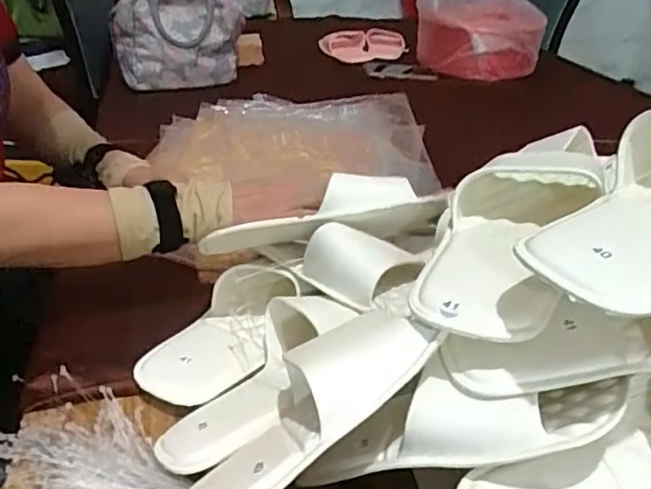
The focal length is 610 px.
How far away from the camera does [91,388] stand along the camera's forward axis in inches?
19.76

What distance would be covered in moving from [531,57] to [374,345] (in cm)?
128.5

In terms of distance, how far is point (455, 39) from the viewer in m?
1.452

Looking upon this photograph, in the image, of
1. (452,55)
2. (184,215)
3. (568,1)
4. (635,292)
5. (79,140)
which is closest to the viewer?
(635,292)

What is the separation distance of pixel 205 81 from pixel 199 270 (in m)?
0.681

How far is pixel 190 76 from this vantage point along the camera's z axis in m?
1.232

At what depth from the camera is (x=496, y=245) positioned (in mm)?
423

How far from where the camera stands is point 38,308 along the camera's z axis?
2.001 feet

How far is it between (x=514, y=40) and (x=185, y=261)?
1108 mm

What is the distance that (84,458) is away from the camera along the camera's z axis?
42.4cm

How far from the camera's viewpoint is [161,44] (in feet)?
3.828

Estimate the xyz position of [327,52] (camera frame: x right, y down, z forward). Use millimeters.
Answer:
(5, -495, 1563)

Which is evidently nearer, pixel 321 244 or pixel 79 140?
pixel 321 244

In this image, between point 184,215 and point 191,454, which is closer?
point 191,454

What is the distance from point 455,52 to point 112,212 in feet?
3.580

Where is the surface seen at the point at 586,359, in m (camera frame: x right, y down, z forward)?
(0.152, 0.067, 0.352)

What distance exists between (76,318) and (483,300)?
1.386 feet

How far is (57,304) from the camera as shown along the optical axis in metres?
0.613

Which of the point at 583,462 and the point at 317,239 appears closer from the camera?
the point at 583,462

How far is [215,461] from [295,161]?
2.029ft

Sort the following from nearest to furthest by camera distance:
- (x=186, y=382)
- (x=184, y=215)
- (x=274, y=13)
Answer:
(x=186, y=382)
(x=184, y=215)
(x=274, y=13)

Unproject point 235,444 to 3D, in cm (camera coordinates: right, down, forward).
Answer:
(-6.2, 13.7, 41.5)

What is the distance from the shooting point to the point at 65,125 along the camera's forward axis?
2.673 ft
